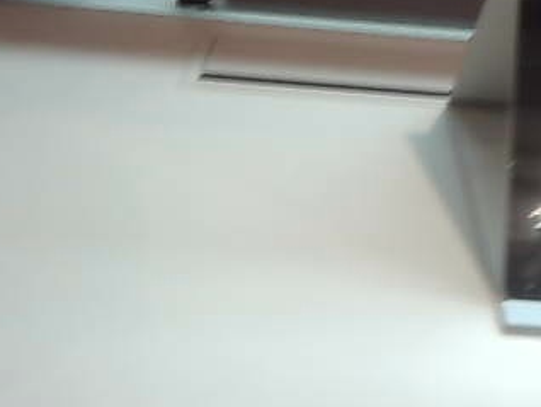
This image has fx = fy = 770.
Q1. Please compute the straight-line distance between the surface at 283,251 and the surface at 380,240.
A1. about 2.1 inches

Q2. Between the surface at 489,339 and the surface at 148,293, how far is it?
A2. about 6.2 inches

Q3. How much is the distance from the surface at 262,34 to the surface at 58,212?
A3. about 11.6 inches

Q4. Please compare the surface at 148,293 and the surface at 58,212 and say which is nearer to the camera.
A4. the surface at 148,293

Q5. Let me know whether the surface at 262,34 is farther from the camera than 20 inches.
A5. yes

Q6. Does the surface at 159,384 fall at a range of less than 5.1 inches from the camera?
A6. no

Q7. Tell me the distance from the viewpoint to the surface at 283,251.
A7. about 15.6 inches

